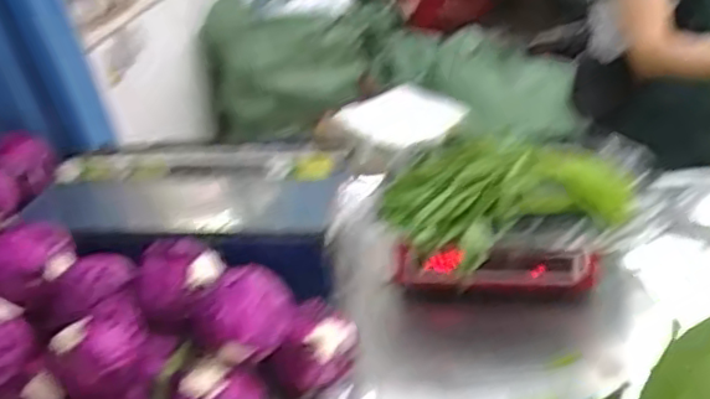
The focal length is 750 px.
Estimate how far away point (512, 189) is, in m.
1.061
